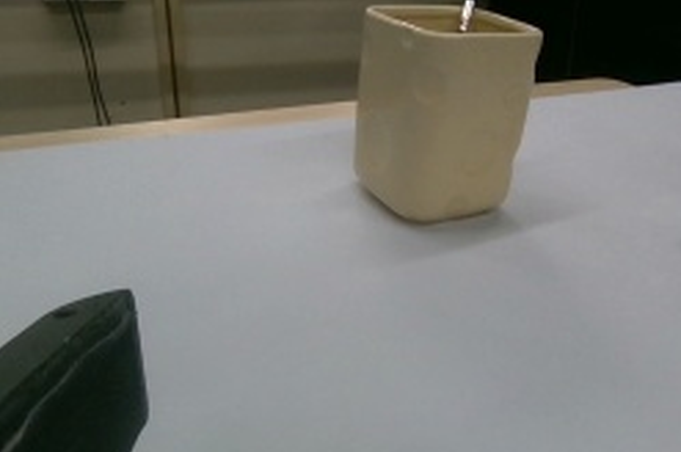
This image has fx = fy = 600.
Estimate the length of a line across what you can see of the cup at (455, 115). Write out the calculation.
Actual size ≈ 9.3 cm
Endpoints: (359, 106), (521, 122)
Apparent size = √((521 − 359)² + (122 − 106)²) = 163 px
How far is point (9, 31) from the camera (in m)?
1.24
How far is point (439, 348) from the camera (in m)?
0.26
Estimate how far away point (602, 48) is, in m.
1.42
